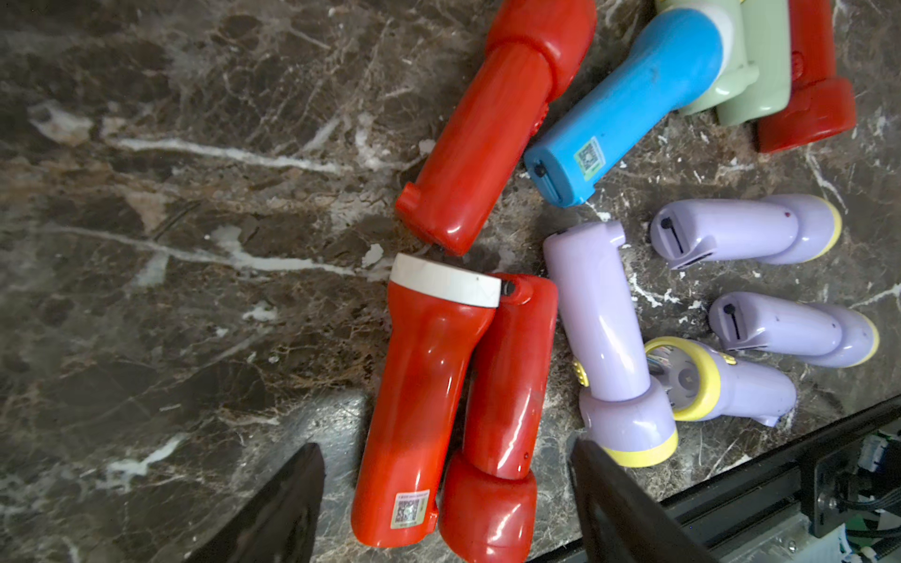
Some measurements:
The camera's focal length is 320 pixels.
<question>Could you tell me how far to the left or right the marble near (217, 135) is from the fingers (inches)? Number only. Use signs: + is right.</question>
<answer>-3.7</answer>
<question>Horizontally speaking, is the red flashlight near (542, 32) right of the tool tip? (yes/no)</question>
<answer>yes</answer>
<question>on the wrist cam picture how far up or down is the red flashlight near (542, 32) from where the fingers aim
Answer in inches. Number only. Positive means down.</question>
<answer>-4.6</answer>
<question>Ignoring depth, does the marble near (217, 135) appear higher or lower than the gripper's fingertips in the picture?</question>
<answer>higher</answer>
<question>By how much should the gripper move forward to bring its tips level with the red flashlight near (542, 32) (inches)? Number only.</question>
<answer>4.0</answer>
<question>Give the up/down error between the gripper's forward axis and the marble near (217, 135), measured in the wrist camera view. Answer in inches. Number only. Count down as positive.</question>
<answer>-3.1</answer>
